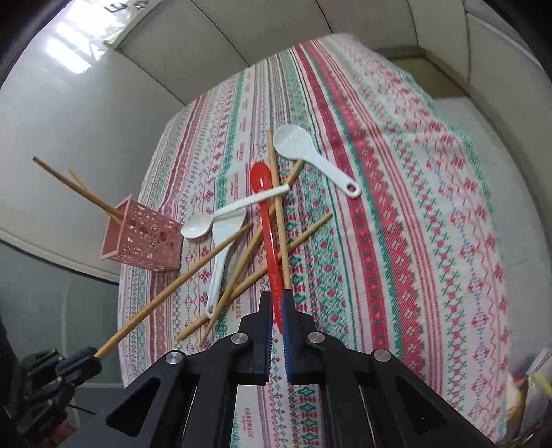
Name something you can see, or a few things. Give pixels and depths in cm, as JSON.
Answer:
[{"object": "red spoon", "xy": [267, 220], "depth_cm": 22.0}, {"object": "white rice paddle", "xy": [310, 155], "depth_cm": 22.7}]

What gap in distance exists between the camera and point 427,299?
138mm

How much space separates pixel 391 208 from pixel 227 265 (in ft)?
0.61

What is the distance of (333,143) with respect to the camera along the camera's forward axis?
22.0 cm

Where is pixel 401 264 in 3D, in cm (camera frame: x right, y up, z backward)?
(10.5, -1.8, -15.7)

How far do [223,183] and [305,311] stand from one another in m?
0.20

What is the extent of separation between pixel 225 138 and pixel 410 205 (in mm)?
313

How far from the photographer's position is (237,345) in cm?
7.8

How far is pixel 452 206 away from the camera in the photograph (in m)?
0.14

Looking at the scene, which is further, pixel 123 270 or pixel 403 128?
pixel 123 270

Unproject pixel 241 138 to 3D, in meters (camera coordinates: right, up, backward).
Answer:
(-0.059, 0.170, -0.315)

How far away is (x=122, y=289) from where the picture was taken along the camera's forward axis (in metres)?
0.35

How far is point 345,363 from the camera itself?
0.219 ft

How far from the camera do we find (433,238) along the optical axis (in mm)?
148

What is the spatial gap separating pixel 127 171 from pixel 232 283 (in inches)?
27.03

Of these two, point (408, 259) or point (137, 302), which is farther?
point (137, 302)

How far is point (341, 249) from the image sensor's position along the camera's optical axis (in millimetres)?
186

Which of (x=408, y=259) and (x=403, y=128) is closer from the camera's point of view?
(x=408, y=259)
